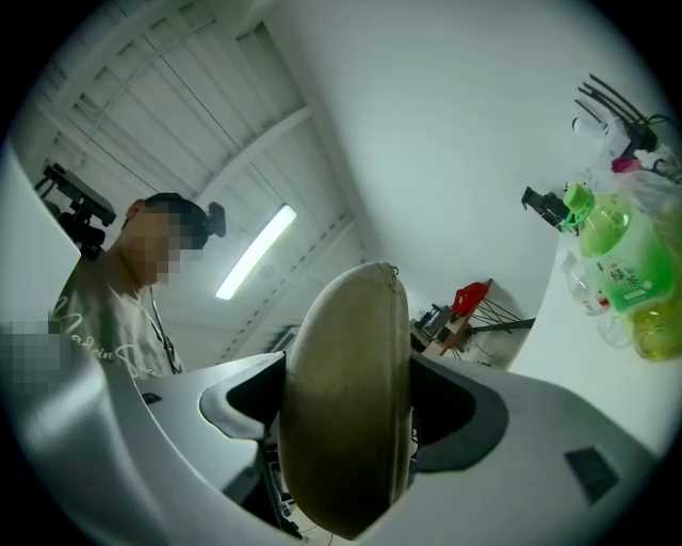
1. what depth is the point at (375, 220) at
about 219.3 cm
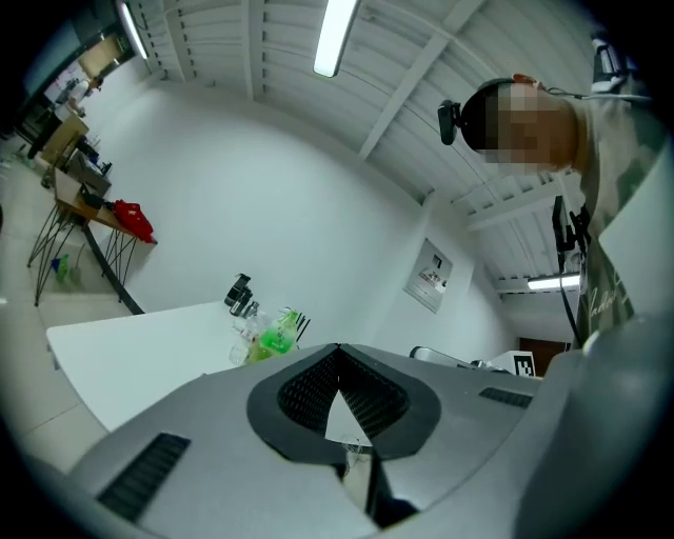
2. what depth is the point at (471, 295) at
about 182.8 cm
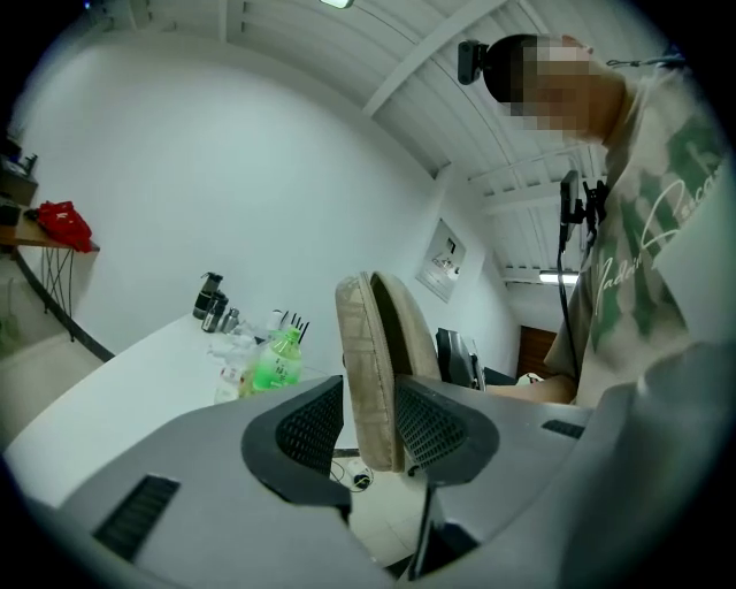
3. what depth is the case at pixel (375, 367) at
about 10.6 cm
